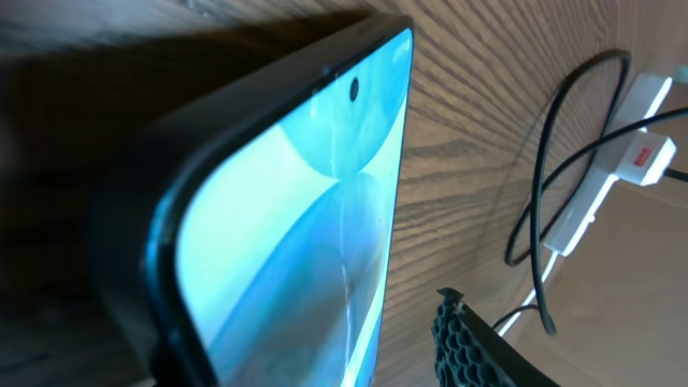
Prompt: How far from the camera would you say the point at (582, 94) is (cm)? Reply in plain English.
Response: It's about 23.3 cm away.

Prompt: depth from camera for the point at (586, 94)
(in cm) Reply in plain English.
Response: Its depth is about 24.0 cm.

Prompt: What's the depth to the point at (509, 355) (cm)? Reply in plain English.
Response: I'd say 6.6 cm.

